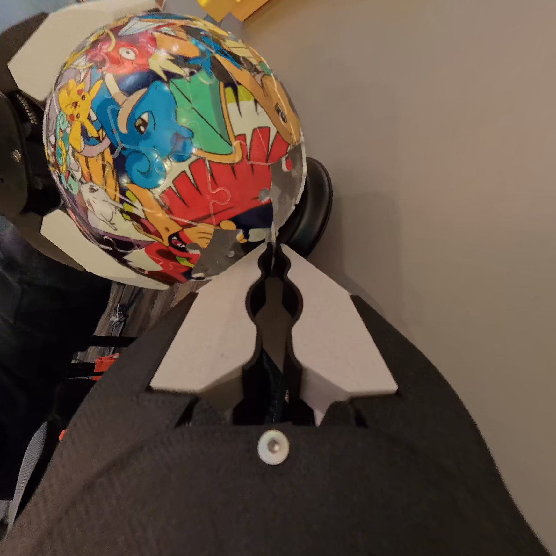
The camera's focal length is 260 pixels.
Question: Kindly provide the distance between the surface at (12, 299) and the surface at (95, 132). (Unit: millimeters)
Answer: approx. 253mm

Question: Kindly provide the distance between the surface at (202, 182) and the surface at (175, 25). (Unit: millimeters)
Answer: approx. 59mm

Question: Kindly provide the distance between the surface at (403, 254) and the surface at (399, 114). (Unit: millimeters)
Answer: approx. 79mm

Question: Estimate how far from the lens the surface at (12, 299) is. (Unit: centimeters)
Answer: approx. 23.8cm

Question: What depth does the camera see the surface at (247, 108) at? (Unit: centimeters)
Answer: approx. 9.4cm

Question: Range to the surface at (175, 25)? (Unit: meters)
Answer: approx. 0.091m

